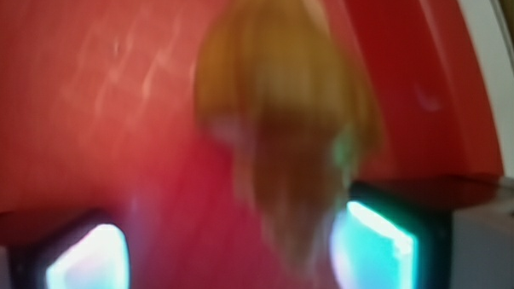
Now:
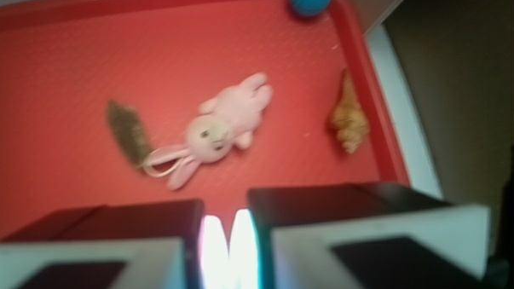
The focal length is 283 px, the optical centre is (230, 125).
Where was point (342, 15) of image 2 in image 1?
out of view
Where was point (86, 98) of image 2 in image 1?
out of view
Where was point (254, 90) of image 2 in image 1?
out of view
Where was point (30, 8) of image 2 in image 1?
out of view
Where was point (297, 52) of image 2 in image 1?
out of view
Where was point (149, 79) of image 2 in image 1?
out of view
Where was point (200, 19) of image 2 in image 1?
out of view
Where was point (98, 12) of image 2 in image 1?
out of view
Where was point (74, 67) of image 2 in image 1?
out of view
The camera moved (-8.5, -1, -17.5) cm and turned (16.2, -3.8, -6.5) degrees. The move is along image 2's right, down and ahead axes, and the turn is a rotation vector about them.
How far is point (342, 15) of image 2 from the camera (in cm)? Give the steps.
Same point in image 1: out of view, so can't triangulate
Depth ≈ 26.5 cm
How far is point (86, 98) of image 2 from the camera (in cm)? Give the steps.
Same point in image 1: out of view, so can't triangulate
Depth ≈ 24.5 cm
